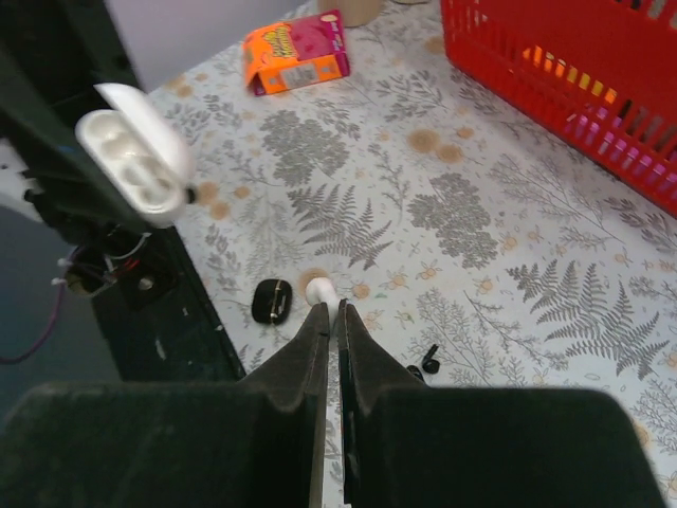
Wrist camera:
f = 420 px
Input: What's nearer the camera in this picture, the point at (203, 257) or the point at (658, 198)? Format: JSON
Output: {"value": "point at (658, 198)"}
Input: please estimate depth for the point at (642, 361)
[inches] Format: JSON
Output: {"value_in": 15.2}
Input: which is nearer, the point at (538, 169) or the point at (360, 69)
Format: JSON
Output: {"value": "point at (538, 169)"}
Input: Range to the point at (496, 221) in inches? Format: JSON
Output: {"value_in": 18.7}
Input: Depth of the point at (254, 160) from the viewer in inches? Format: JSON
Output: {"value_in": 23.0}
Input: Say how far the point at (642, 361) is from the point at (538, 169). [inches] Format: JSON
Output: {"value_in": 9.2}
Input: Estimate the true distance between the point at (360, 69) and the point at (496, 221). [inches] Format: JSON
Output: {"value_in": 12.6}
